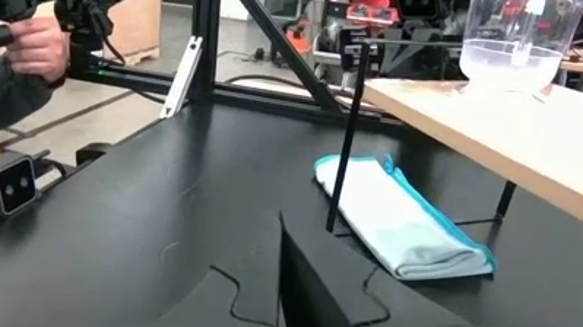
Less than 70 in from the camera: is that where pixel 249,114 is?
Yes
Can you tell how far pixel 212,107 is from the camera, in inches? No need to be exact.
It's about 31 in away.
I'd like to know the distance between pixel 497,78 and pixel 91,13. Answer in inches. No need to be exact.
Somewhere around 26 in.
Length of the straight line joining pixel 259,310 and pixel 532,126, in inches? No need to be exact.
12 in or so.
